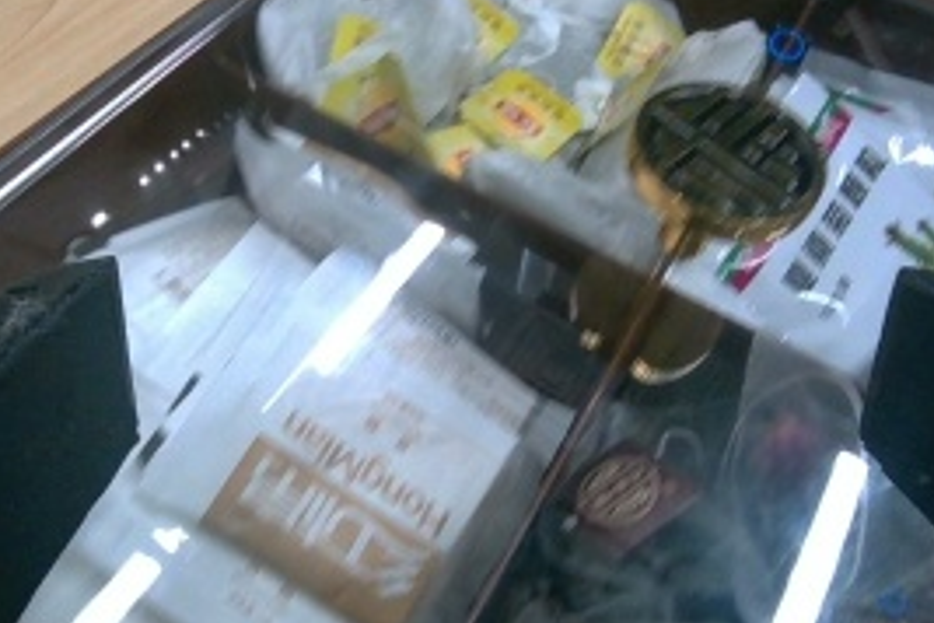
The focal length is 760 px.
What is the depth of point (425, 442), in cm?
15.7
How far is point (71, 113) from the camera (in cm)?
16.6
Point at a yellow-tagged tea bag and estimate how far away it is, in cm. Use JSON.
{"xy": [522, 117], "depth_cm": 21.3}
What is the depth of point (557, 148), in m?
0.21
